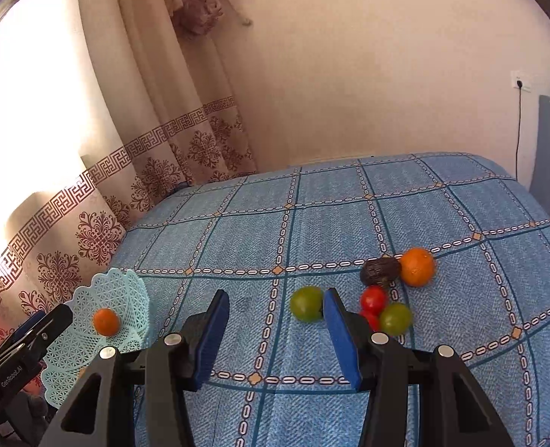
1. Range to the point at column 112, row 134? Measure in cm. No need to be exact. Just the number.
42
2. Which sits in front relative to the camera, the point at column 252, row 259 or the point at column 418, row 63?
point at column 252, row 259
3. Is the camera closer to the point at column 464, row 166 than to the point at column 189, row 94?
Yes
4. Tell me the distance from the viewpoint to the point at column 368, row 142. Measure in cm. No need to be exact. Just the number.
96
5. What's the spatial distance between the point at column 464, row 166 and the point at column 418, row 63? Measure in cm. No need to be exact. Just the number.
72
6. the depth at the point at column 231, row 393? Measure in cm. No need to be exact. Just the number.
16
